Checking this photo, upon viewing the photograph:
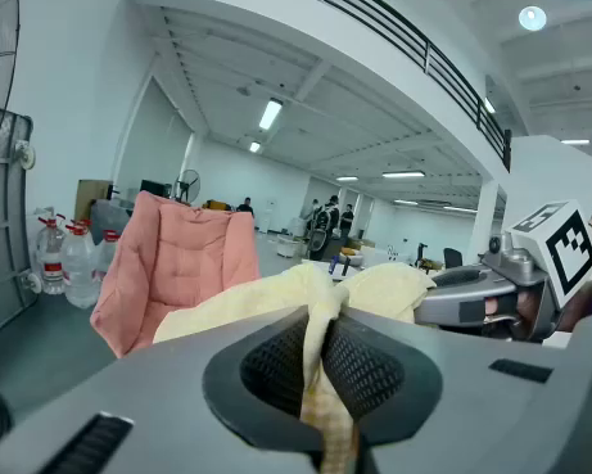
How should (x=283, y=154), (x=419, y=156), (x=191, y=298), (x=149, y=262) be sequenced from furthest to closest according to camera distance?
(x=283, y=154), (x=419, y=156), (x=191, y=298), (x=149, y=262)

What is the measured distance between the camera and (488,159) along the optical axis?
2.215 metres

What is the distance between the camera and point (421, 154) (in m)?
3.193

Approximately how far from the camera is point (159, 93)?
2337mm

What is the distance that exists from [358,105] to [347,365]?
10.363 feet

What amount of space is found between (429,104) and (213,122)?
518.6cm

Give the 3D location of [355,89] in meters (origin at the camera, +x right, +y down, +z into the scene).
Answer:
(0.747, -1.916, 2.022)

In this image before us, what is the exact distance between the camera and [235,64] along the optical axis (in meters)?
2.051

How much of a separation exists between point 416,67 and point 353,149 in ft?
8.964

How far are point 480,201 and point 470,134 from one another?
4.604ft

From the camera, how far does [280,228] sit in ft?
21.286

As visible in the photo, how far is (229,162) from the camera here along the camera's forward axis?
5691 millimetres

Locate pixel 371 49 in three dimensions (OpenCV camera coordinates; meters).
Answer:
(0.699, -1.784, 1.268)

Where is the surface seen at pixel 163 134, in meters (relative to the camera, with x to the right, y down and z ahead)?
(-2.627, -1.919, 3.108)

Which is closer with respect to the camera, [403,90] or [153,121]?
[403,90]

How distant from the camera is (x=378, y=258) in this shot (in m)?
5.677

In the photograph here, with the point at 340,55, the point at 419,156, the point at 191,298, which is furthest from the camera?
the point at 419,156

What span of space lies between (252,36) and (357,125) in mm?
2164

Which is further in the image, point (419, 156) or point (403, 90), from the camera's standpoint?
point (419, 156)

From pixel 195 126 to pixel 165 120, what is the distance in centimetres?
170.0

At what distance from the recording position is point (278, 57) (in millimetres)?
1763

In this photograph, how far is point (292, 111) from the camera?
314.1 cm

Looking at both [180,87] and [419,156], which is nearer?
[180,87]
